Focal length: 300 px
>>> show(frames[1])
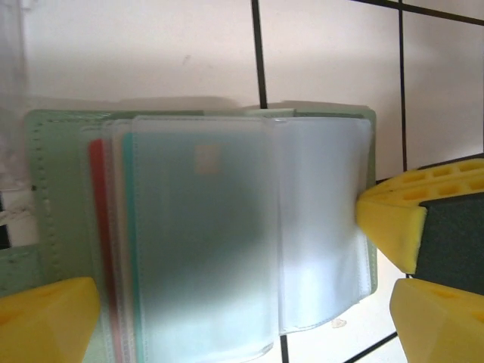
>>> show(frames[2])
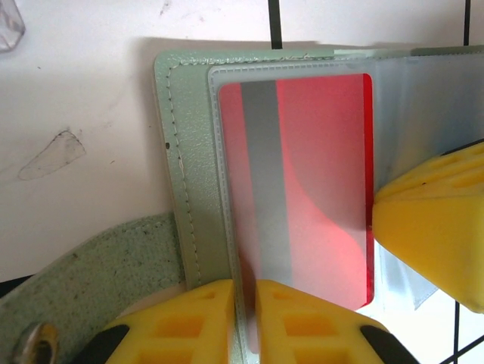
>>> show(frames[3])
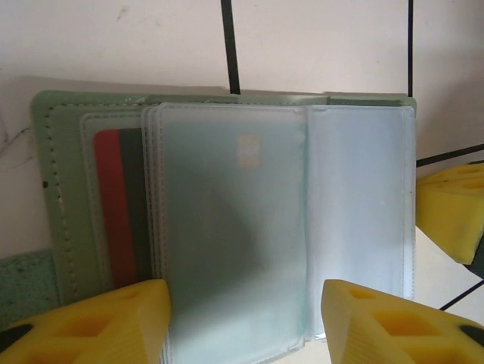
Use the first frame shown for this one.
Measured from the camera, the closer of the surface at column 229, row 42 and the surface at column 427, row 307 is the surface at column 427, row 307.
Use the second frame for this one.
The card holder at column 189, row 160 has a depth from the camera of 8 cm.
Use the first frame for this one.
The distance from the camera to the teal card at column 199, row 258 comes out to 11 cm.
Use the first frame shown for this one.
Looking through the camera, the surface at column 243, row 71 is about 13 cm away.
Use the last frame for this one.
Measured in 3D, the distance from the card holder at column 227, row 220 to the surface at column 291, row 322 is 5 cm.
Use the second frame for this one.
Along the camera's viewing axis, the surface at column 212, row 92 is 8 cm out.
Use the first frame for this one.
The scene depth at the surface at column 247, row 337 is 12 cm.
